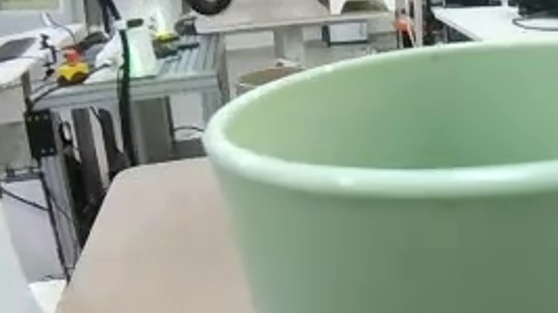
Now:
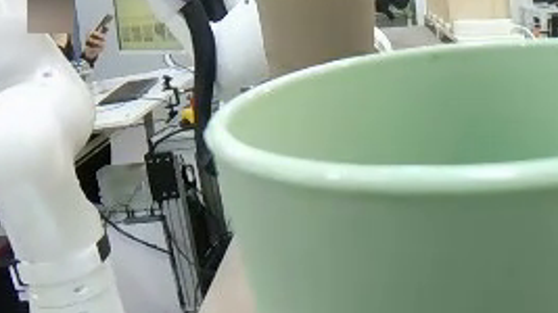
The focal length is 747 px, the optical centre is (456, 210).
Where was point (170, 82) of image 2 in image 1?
[47, 41]
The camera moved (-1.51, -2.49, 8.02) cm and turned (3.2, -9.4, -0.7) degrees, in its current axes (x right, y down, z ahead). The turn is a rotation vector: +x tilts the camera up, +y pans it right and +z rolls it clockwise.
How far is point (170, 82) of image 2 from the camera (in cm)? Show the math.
Same point in image 1: (47, 41)
Lens distortion: too large to triangulate
Depth ≈ 285.7 cm
